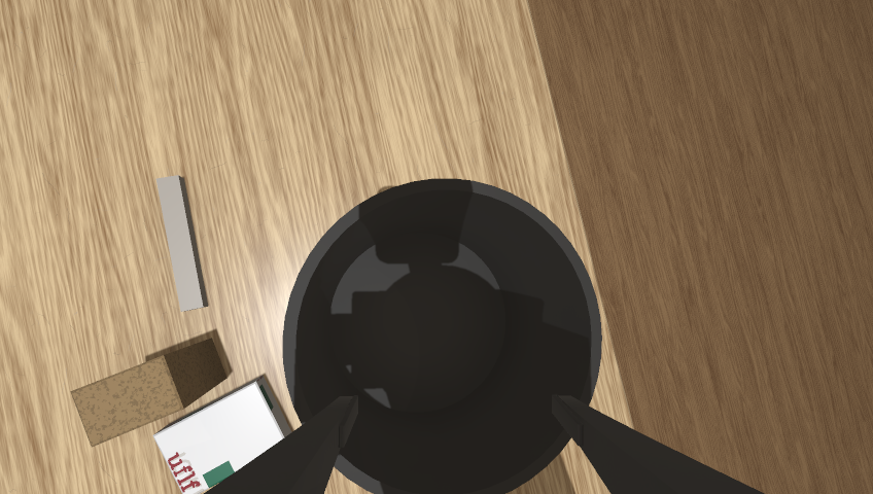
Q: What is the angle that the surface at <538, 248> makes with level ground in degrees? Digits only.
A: 87
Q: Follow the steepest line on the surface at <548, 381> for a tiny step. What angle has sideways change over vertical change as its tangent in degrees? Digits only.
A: 4
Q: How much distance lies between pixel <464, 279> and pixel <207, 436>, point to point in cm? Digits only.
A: 16
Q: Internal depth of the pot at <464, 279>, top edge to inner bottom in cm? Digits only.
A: 9
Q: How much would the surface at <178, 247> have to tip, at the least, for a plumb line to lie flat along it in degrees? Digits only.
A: 90
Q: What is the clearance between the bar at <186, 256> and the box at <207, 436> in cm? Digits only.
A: 5
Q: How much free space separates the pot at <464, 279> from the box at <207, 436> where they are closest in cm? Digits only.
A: 3
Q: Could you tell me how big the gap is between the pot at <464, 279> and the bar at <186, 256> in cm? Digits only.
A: 6
